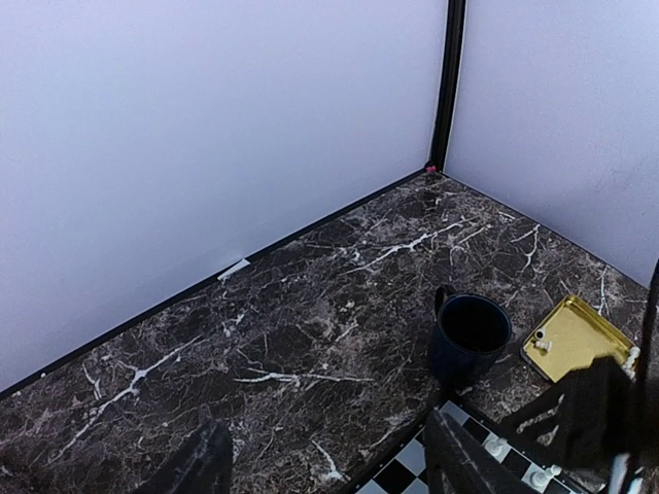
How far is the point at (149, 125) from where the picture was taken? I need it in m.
Roughly 0.39 metres from the viewpoint.
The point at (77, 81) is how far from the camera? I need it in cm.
30 centimetres, roughly.
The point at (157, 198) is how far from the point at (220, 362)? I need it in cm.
That's roughly 23 centimetres.
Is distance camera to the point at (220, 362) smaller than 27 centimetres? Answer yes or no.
No.
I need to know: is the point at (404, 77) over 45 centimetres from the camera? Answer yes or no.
Yes.
